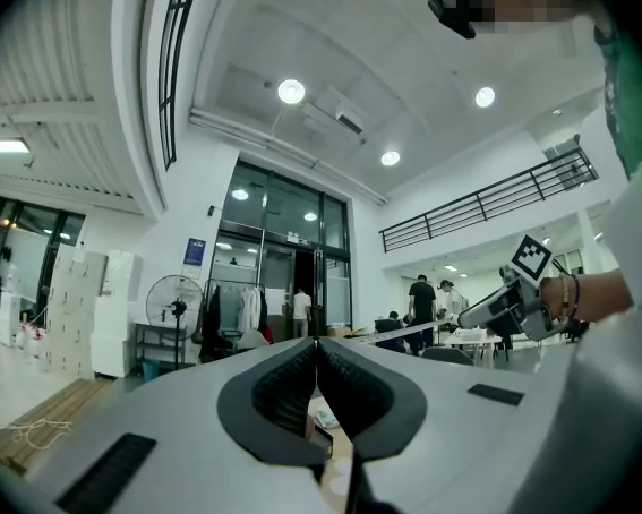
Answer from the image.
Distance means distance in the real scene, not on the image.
How distant is point column 180, row 191 from point column 172, row 236? Answer: Approximately 2.9 ft.
What's the distance from my viewpoint to point column 183, row 267? Answer: Approximately 7.6 ft.
What's the distance between point column 183, row 267 and point column 393, row 301? Answer: Approximately 19.1 ft.
What's the camera's distance to point column 228, row 203? Answer: Approximately 11.0 ft.
camera to point column 335, row 307 distance pls Answer: Approximately 14.5 ft.
Find the depth of point column 172, row 236. Answer: Approximately 7.5 ft.
is point column 393, row 301 closer than 10 ft to the camera Answer: No.
